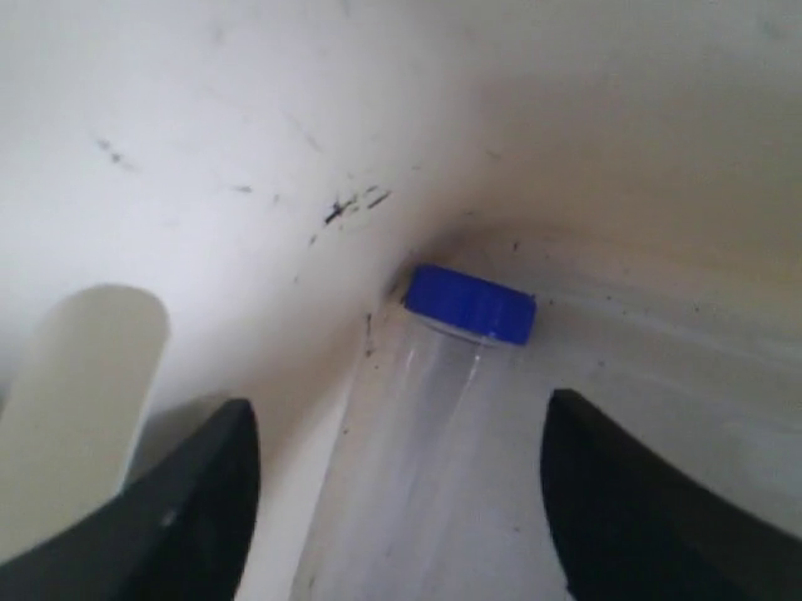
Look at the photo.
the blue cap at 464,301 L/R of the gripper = right
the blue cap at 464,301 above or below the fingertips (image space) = above
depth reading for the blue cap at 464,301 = 6.0 inches
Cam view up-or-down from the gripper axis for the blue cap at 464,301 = up
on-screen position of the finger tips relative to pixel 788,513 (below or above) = above
